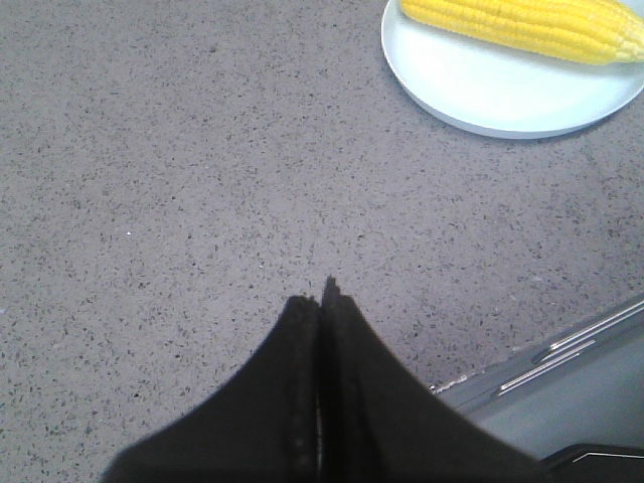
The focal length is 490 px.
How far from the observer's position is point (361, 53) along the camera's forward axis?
37.0 centimetres

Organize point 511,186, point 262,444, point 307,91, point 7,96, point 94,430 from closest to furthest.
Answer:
1. point 262,444
2. point 94,430
3. point 511,186
4. point 307,91
5. point 7,96

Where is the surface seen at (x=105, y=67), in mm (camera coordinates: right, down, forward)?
(-172, -120, 393)

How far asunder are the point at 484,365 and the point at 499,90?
0.607 ft

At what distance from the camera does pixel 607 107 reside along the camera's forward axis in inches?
12.31

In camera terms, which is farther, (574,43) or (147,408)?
(574,43)

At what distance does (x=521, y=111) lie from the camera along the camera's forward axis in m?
0.33

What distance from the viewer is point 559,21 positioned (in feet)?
1.02

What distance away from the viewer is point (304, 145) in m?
0.34

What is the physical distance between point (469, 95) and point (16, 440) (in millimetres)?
340

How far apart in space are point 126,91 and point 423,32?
8.99 inches

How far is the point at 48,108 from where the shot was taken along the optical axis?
379mm

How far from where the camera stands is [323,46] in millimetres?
378

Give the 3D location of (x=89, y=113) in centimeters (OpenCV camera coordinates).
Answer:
(-17.5, -7.9, 37.2)

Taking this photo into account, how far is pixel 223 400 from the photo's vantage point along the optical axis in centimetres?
7.3

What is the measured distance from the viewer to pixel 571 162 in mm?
307

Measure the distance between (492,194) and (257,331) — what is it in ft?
0.53

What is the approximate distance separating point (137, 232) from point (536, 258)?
243 mm

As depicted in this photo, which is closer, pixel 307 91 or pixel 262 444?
pixel 262 444

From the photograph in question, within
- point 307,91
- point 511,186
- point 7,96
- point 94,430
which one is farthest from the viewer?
point 7,96

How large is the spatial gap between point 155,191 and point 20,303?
0.341ft

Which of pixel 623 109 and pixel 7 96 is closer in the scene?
pixel 623 109

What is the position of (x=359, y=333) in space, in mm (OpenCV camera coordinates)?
(7, 23, 98)
